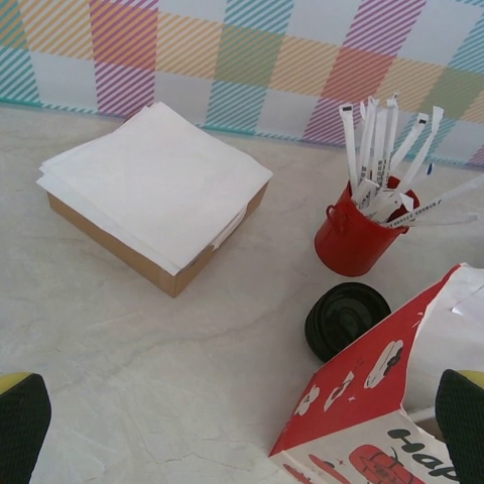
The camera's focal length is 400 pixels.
Suppose the picture is rotated 270 degrees clockwise. Is the round black lid at (346, 318) then in the top or bottom half?
=> top
Scanning the image from right to left, would you reach the round black lid at (346, 318) after or before the gripper?
=> before
